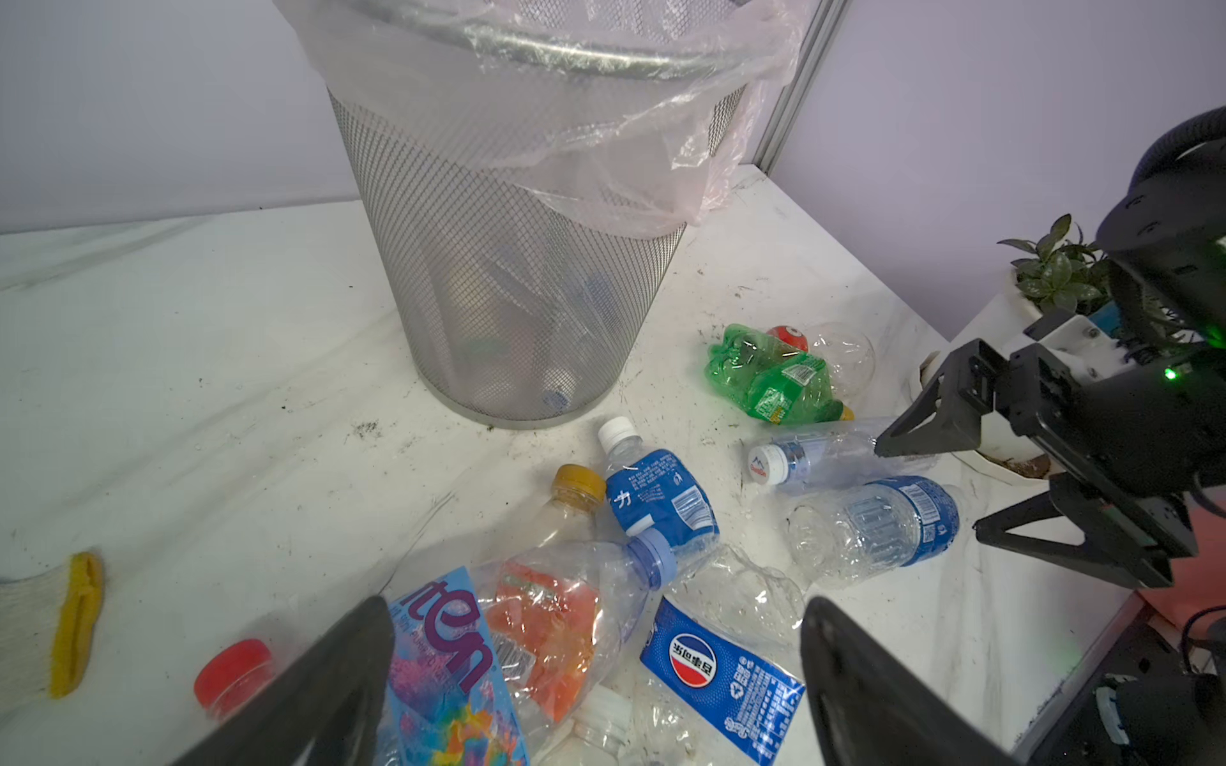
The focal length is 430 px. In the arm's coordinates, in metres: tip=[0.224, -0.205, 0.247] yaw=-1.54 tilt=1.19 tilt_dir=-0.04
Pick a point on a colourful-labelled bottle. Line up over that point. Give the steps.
Colourful-labelled bottle: pixel (444, 662)
Going straight down, the gripper lands at: (537, 714)
Gap right in the picture ≈ -0.046 m
Gap up in the picture ≈ 0.015 m
Picture right, in the arm's axes = (cos(yaw), sin(yaw)) = (cos(-1.54), sin(-1.54)) = (0.031, -1.000)
Picture up, in the arm's axes = (-sin(yaw), cos(yaw)) = (1.000, 0.031)
Move = gap right × picture right + gap up × picture up = -0.046 × (0.031, -1.000) + 0.015 × (1.000, 0.031) = (0.014, 0.046) m
New position = tip + move = (0.224, -0.205) + (0.014, 0.046) = (0.238, -0.159) m
Distance to move = √(0.014² + 0.046²) = 0.048 m
Lined up before moving (within 0.02 m)? 0.048 ≥ 0.02, so no
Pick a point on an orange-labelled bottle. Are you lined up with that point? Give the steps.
Orange-labelled bottle: pixel (551, 616)
Going straight down, the gripper lands at: (537, 714)
Gap right in the picture ≈ 0.005 m
Gap up in the picture ≈ 0.044 m
Picture right, in the arm's axes = (cos(yaw), sin(yaw)) = (cos(-1.54), sin(-1.54)) = (0.031, -1.000)
Picture up, in the arm's axes = (-sin(yaw), cos(yaw)) = (1.000, 0.031)
Move = gap right × picture right + gap up × picture up = 0.005 × (0.031, -1.000) + 0.044 × (1.000, 0.031) = (0.044, -0.004) m
New position = tip + move = (0.224, -0.205) + (0.044, -0.004) = (0.268, -0.209) m
Distance to move = √(0.044² + (-0.004)²) = 0.044 m
Lined up (within 0.02 m)? 0.044 ≥ 0.02, so no
